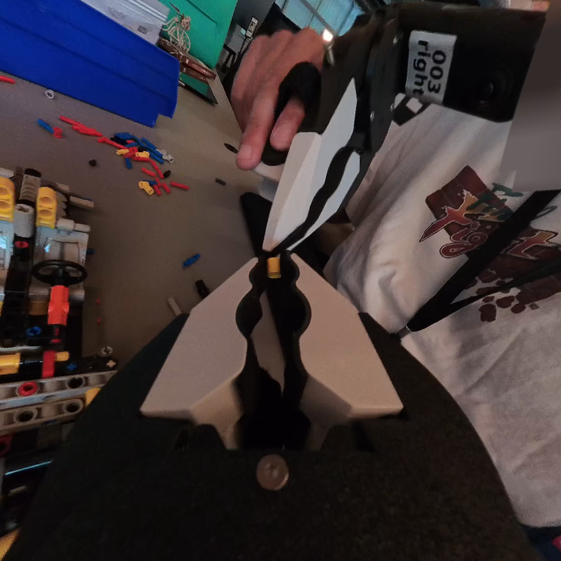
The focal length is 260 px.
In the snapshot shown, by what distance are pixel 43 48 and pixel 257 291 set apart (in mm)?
407

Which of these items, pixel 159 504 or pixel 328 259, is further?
pixel 328 259

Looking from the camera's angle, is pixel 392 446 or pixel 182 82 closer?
pixel 392 446

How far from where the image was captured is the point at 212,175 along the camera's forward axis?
42.3 cm

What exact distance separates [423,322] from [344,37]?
0.760 ft

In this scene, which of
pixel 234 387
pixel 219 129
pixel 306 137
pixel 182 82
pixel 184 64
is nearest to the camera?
pixel 234 387

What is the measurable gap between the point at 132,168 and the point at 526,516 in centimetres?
49.2

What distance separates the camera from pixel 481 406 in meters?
0.21

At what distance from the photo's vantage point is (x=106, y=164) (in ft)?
0.94

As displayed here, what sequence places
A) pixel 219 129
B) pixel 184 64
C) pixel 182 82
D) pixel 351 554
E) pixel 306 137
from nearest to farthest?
1. pixel 351 554
2. pixel 306 137
3. pixel 219 129
4. pixel 182 82
5. pixel 184 64

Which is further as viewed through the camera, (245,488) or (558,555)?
(558,555)

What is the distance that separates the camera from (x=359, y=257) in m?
0.33

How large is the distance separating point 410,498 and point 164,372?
0.207 feet

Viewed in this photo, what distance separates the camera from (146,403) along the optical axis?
0.209 feet

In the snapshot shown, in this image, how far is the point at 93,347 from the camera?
149 mm

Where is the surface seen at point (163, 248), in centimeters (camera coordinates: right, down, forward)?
(-11.2, -3.0, 24.9)

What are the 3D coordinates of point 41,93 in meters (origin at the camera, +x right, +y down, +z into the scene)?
(-0.280, -0.218, 0.310)

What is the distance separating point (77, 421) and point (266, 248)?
0.357 feet

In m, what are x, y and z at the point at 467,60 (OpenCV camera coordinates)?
(0.105, -0.123, 0.154)

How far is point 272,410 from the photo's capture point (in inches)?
7.70

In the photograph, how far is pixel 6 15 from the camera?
0.27m

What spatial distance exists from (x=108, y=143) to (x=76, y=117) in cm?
5.2

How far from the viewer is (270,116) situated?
0.16m
